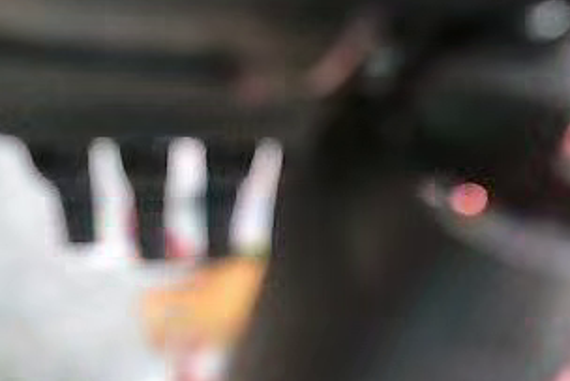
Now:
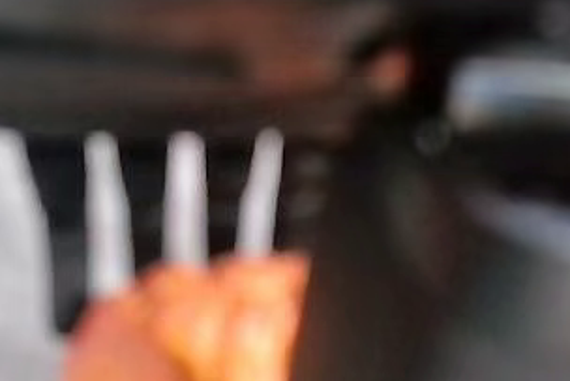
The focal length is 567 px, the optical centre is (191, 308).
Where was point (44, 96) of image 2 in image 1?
on the gripper
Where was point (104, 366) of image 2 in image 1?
out of view
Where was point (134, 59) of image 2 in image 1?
on the gripper
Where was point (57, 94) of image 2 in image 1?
on the gripper
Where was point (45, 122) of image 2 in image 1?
on the gripper
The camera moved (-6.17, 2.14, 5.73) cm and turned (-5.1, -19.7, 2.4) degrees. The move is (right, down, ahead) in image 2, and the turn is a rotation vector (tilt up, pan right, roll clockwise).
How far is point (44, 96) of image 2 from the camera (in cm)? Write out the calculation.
In image 1: it moves with the camera, so can't triangulate
Depth ≈ 6.5 cm
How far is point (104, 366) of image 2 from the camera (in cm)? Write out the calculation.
In image 1: out of view, so can't triangulate
Depth ≈ 13.3 cm
